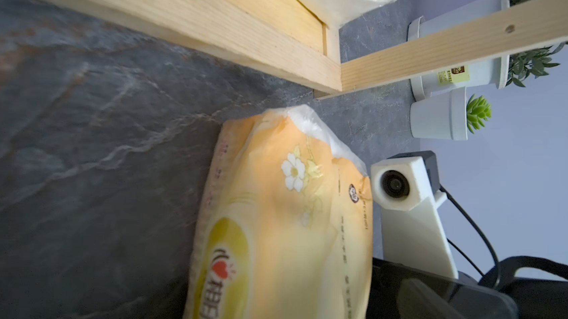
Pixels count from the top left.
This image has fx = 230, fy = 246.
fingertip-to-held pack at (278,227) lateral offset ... 0.4 centimeters left
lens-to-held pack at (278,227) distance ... 8.5 centimeters
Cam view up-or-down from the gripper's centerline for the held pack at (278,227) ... up
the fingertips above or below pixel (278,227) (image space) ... below
